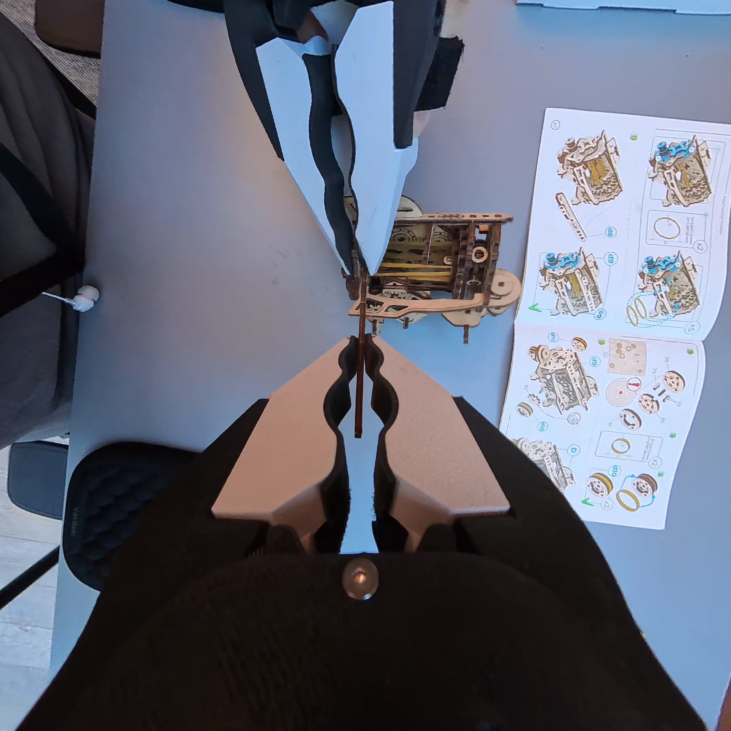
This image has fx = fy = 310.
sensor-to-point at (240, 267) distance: 9 inches
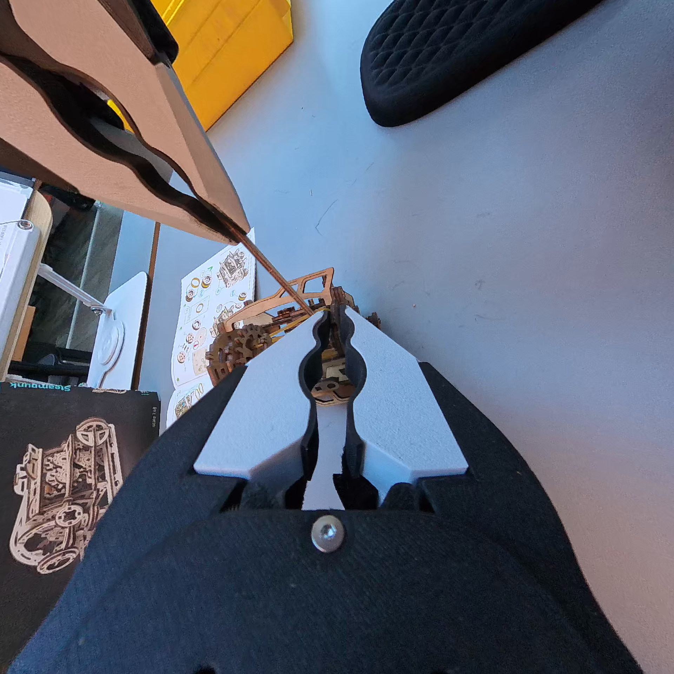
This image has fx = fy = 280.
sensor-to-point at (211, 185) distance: 5 inches
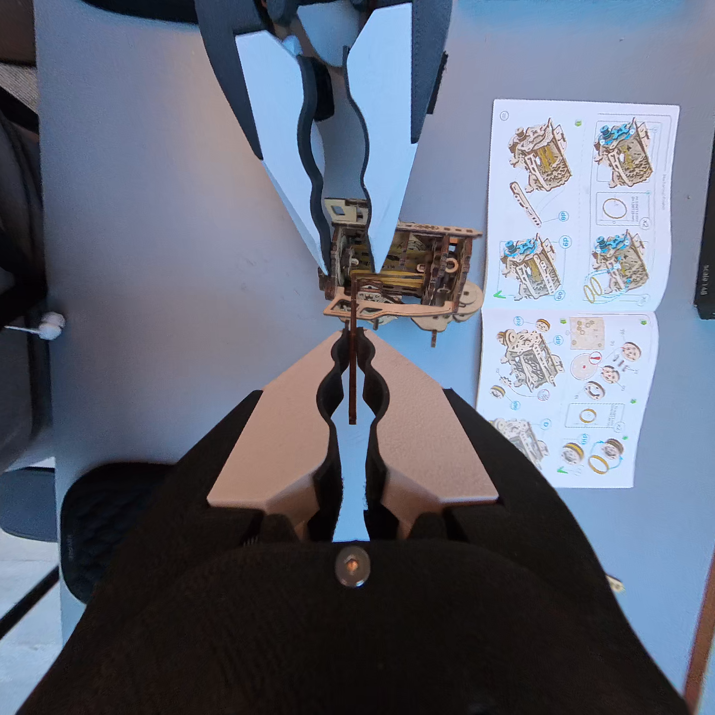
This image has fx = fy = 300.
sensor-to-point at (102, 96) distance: 9 inches
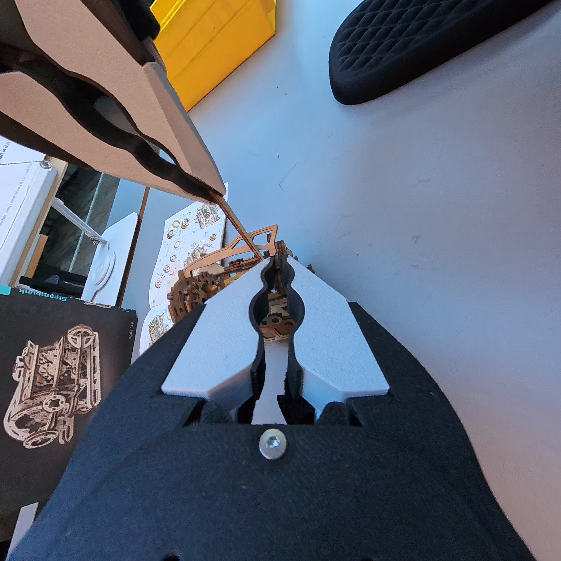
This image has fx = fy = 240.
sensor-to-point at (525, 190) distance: 5 inches
